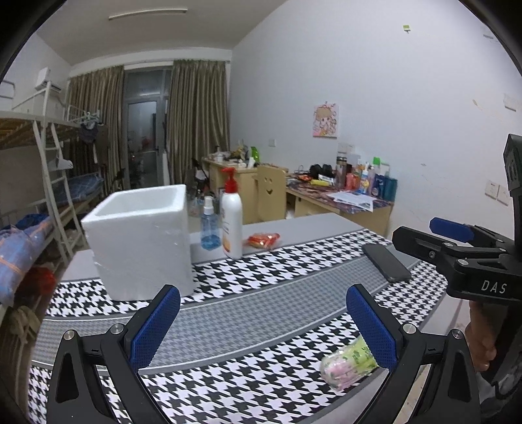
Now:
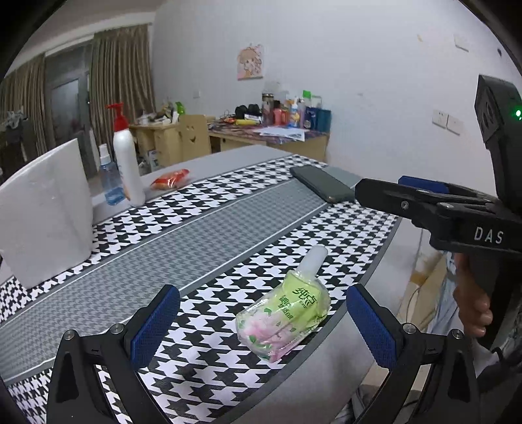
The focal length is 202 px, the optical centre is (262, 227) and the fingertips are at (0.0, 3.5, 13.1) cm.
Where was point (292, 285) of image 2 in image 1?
[362, 344]
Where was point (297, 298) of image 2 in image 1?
[364, 352]
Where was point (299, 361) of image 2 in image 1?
[354, 393]
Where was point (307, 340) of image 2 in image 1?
[361, 380]
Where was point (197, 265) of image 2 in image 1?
[292, 321]
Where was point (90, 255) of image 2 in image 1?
[193, 292]
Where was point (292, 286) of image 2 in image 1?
[362, 345]
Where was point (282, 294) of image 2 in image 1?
[354, 349]
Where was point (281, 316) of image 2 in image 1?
[353, 362]
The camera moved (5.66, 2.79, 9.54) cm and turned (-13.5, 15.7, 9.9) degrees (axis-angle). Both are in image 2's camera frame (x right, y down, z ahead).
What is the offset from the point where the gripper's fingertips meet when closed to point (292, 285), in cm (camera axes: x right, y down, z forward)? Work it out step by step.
Same point in image 1: (362, 344)
Lens distortion: too large to triangulate
Estimated depth ≈ 15.4 cm
Right of the camera ≈ 2.4 cm
Down from the camera ≈ 4.7 cm
From the fingertips = (right, down, depth) − fingertips = (2.4, 4.7, 15.4) − (0.0, 3.5, 13.1) = (2.4, 1.2, 2.3) cm
Is that point where the fingertips would close? no
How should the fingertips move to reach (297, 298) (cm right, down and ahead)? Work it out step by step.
Same point in image 1: (364, 352)
Lens distortion: too large to triangulate
Estimated depth ≈ 14.5 cm
Right of the camera ≈ 2.6 cm
Down from the camera ≈ 5.4 cm
From the fingertips = (right, down, depth) − fingertips = (2.6, 5.4, 14.5) − (0.0, 3.5, 13.1) = (2.6, 1.9, 1.4) cm
Is that point where the fingertips would close? no
